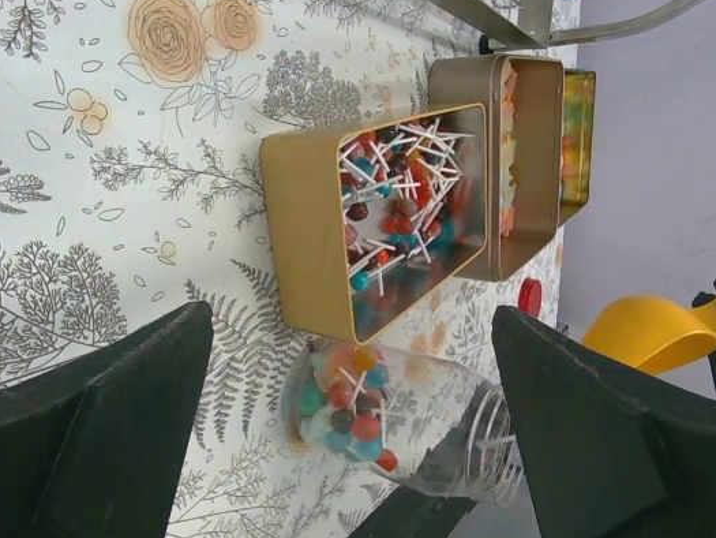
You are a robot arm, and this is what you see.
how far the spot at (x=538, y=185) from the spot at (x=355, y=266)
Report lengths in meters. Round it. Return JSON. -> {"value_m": 0.32}
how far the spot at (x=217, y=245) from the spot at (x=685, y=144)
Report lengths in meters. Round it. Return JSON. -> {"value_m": 0.76}
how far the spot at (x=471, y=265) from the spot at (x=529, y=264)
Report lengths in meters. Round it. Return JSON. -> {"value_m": 0.29}
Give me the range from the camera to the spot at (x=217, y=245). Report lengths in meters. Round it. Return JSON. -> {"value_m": 0.26}
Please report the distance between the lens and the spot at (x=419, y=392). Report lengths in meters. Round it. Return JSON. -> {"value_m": 0.29}
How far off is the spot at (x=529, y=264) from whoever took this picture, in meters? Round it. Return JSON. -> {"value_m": 0.71}
